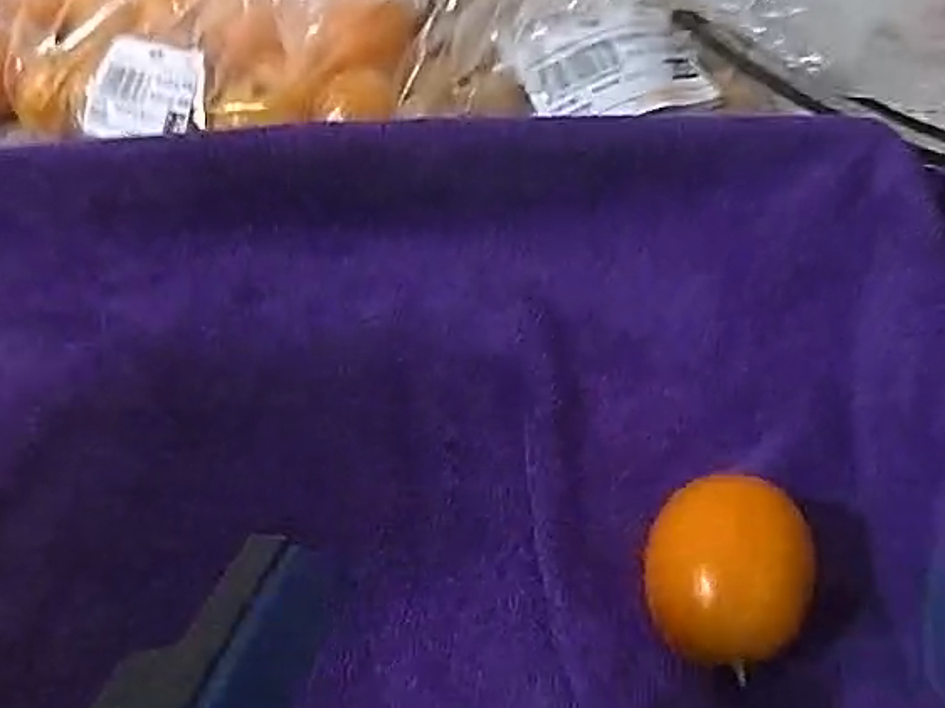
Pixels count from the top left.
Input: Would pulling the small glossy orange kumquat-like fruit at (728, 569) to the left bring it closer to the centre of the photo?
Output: Yes.
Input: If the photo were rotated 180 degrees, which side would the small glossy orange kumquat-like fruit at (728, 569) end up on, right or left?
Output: Left.
